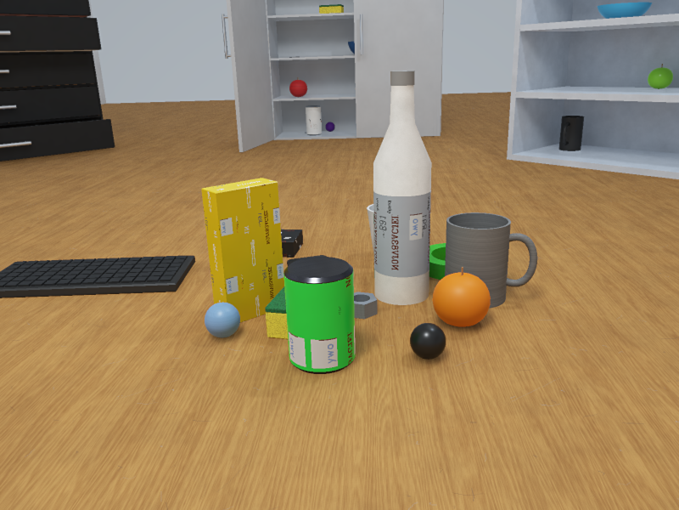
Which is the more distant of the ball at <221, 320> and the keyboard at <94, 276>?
The keyboard is more distant.

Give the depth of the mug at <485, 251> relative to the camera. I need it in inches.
Maybe 29.0 in.

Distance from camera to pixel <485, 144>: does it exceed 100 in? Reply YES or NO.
NO.

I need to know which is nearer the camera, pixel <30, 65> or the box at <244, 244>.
The box at <244, 244> is closer to the camera.

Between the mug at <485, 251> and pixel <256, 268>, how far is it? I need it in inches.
Looks like 11.6 in.

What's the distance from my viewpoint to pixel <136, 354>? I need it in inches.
It's about 26.4 in away.

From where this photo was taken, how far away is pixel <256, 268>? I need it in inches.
29.1 in, roughly.

